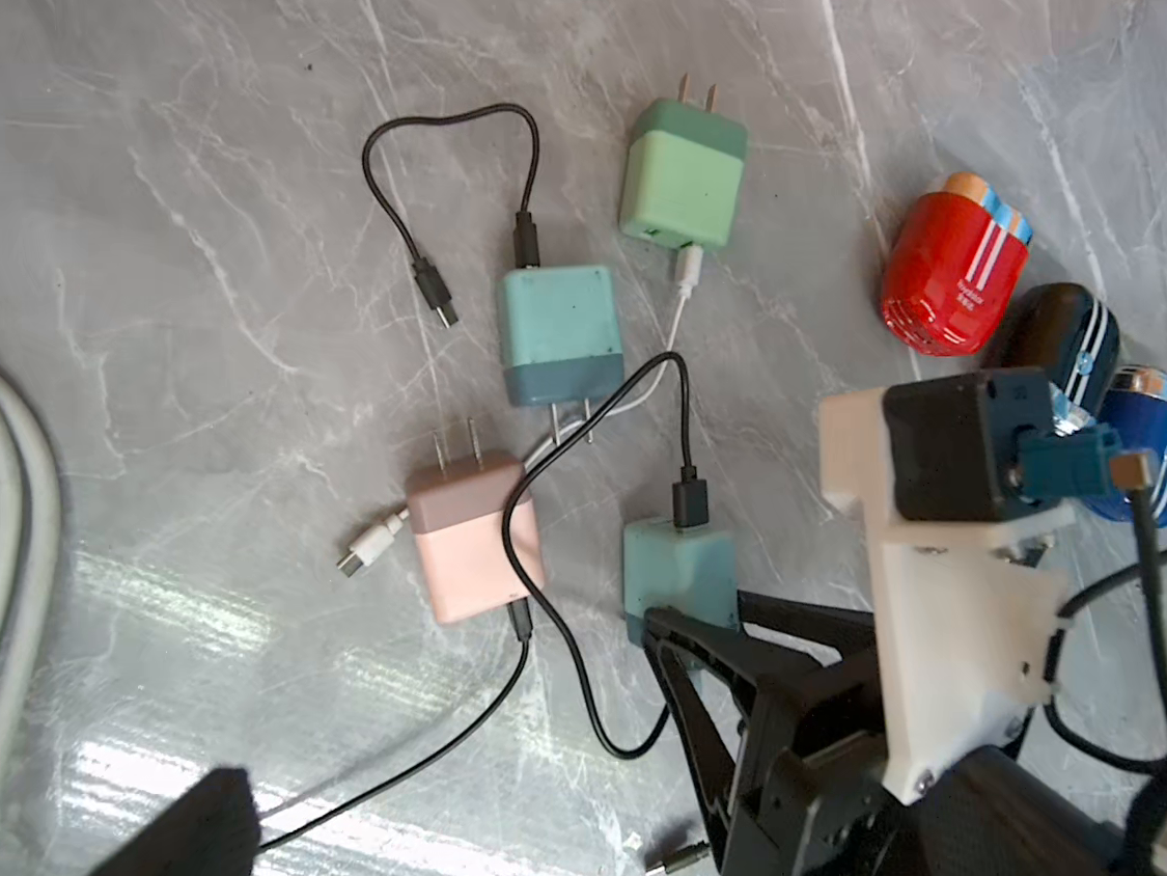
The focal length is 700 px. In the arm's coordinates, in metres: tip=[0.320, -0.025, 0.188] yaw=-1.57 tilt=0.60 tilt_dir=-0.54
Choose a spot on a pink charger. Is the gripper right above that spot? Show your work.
Pink charger: at (474, 542)
Where the gripper would land: (453, 586)
Gap right in the image ≈ 0.006 m
Gap up in the image ≈ 0.014 m
Image right, in the arm's axes = (cos(yaw), sin(yaw)) = (cos(-1.57), sin(-1.57)) = (0.001, -1.000)
Image up, in the arm's axes = (-sin(yaw), cos(yaw)) = (1.000, 0.001)
Move = gap right × image right + gap up × image up = 0.006 × (0.001, -1.000) + 0.014 × (1.000, 0.001) = (0.014, -0.006) m
Goal = tip + move = (0.320, -0.025) + (0.014, -0.006) = (0.334, -0.031) m
Length of the move = √(0.014² + (-0.006)²) = 0.015 m
Lined up (within 0.02 m)? 0.015 < 0.02, so yes
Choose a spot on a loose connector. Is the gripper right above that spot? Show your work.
Loose connector: at (672, 863)
Where the gripper would land: (453, 586)
Gap right in the image ≈ 0.092 m
Gap up in the image ≈ -0.116 m
Image right, in the arm's axes = (cos(yaw), sin(yaw)) = (cos(-1.57), sin(-1.57)) = (0.001, -1.000)
Image up, in the arm's axes = (-sin(yaw), cos(yaw)) = (1.000, 0.001)
Move = gap right × image right + gap up × image up = 0.092 × (0.001, -1.000) + (-0.116) × (1.000, 0.001) = (-0.116, -0.092) m
Goal = tip + move = (0.320, -0.025) + (-0.116, -0.092) = (0.204, -0.117) m
Length of the move = √((-0.116)² + (-0.092)²) = 0.148 m
Lined up (within 0.02 m)? 0.148 ≥ 0.02, so no
